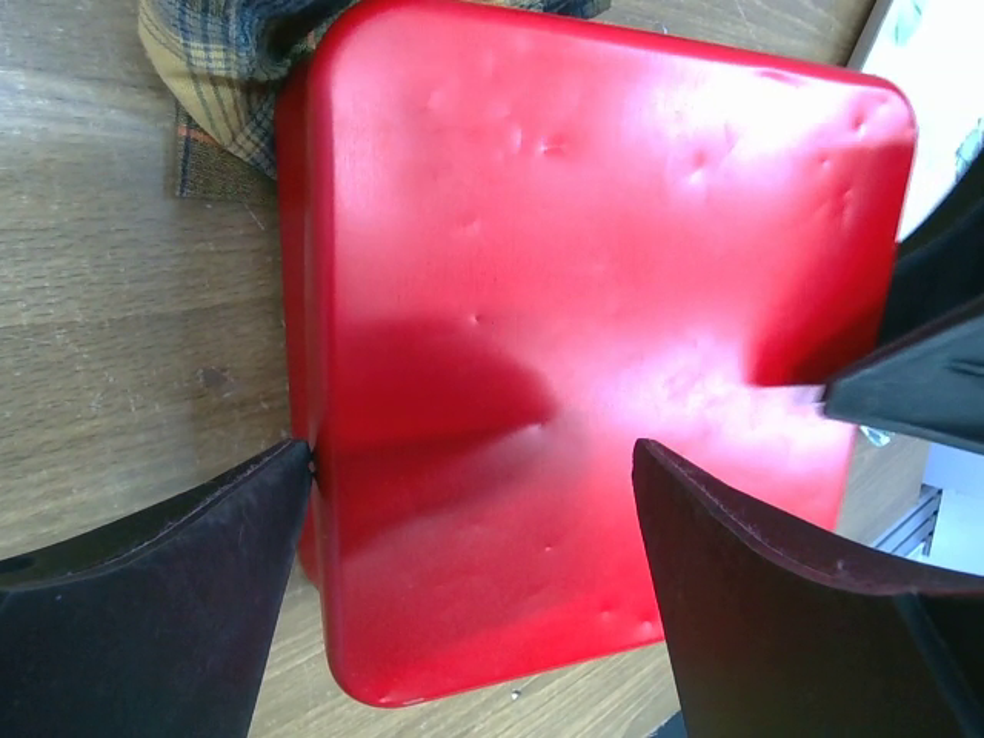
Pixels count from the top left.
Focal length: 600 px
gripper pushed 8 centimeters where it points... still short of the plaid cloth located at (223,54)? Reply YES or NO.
NO.
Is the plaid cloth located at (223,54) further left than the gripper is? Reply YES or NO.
YES.
